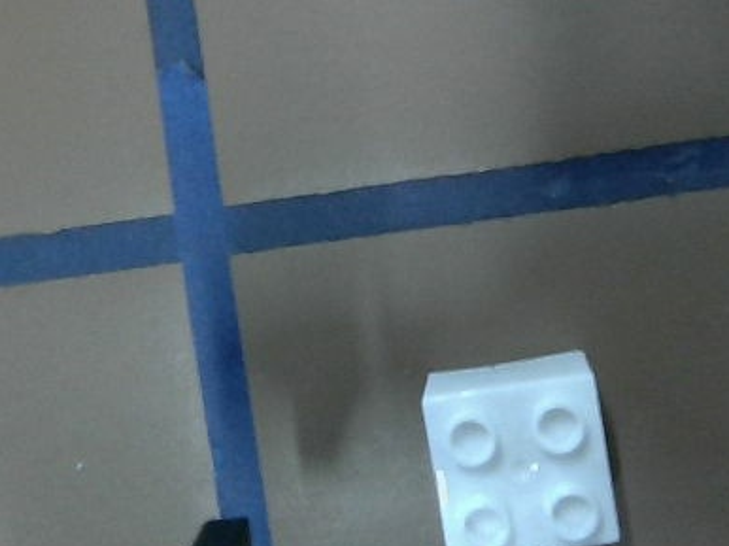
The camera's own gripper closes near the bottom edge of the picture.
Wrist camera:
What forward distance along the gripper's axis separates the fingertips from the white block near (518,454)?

That'd be 9 millimetres.

